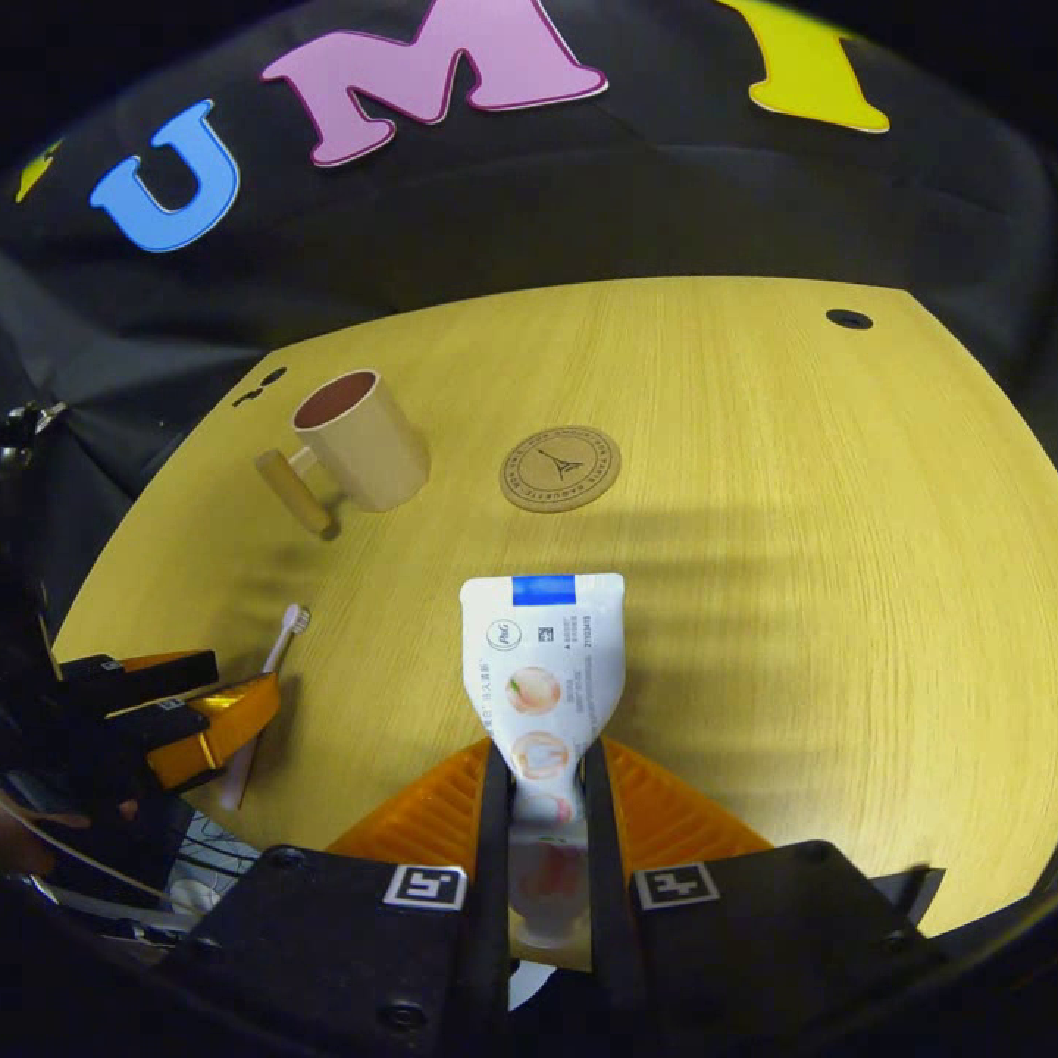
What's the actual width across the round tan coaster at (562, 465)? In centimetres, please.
9.2
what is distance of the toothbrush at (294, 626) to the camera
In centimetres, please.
31.1
